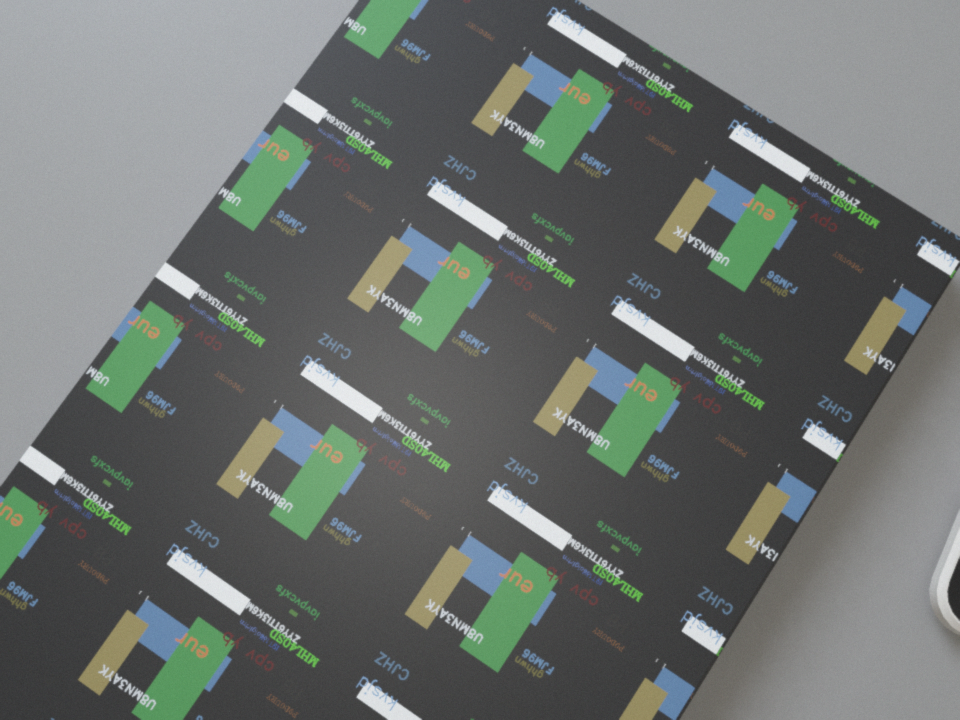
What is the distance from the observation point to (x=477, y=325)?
292 mm

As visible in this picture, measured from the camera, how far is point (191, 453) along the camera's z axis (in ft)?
0.94

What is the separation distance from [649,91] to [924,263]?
0.269 feet

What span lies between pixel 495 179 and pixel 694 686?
133 millimetres

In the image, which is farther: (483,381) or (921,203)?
(921,203)

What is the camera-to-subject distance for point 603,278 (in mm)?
294

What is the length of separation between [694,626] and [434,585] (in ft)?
0.21

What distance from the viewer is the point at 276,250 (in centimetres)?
29.6

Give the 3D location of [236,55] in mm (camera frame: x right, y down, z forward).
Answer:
(-67, -84, 324)

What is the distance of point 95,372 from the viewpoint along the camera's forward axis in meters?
0.29

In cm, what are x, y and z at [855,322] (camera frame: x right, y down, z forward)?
(9.4, -0.9, 29.2)

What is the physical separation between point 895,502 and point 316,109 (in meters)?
0.18

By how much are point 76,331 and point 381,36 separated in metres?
0.11

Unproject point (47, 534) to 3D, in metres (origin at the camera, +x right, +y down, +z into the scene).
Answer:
(-0.105, 0.042, 0.284)

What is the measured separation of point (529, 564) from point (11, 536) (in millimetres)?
125

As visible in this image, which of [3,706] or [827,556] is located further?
[827,556]

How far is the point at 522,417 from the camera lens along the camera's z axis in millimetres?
288

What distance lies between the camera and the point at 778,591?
0.30m

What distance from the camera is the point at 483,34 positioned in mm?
306

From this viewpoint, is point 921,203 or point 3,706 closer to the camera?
point 3,706

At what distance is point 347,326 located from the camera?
29.2 centimetres
